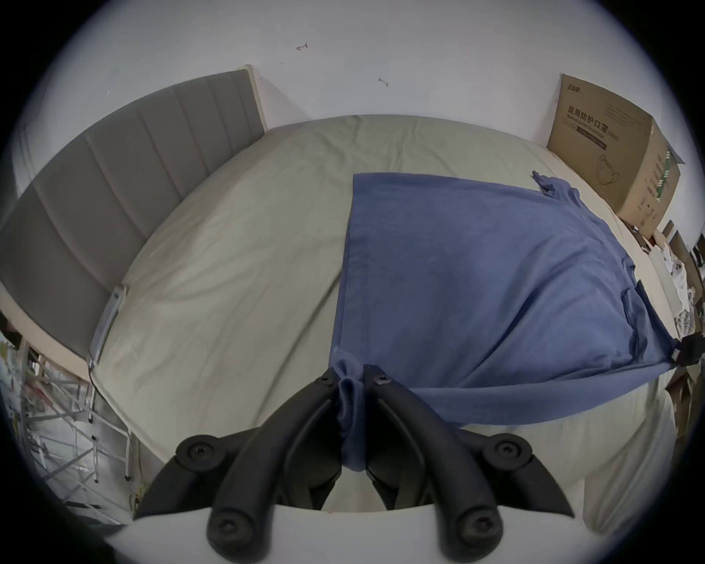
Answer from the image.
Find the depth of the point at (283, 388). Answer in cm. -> 14.9cm
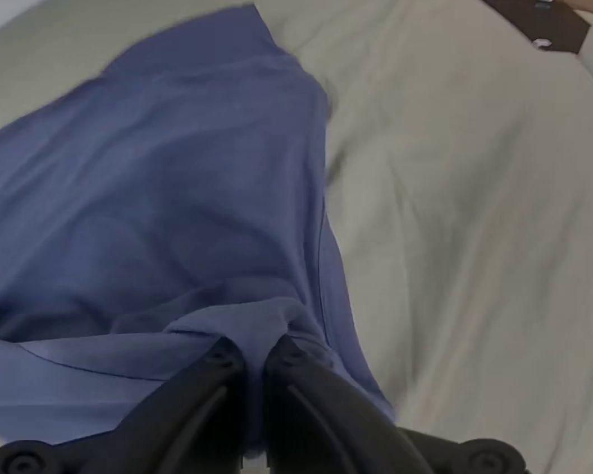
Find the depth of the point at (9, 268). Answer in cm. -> 20.5cm
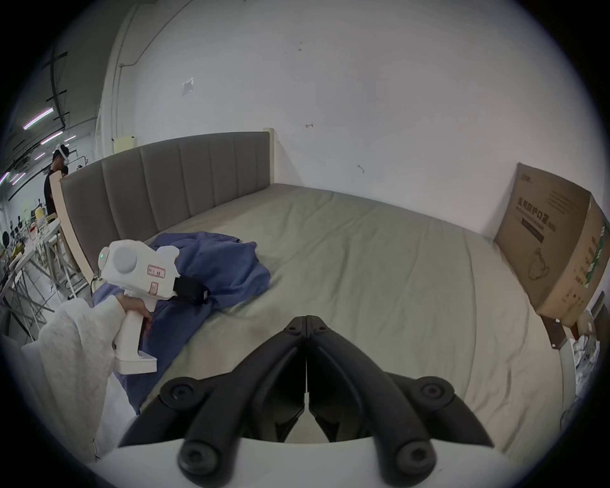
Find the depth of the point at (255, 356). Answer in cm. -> 6.8cm
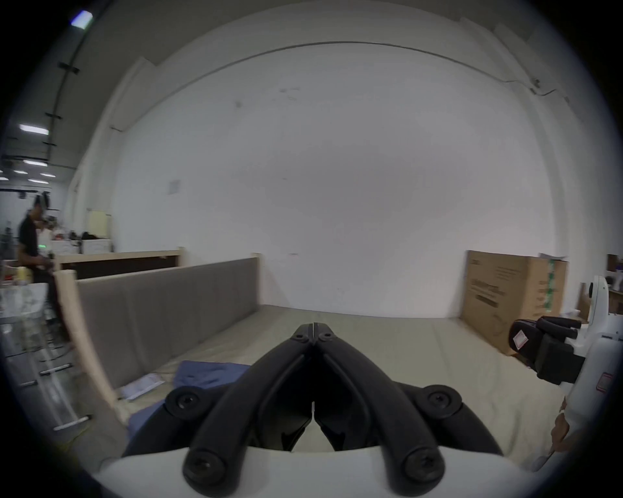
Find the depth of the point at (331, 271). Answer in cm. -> 123.1cm
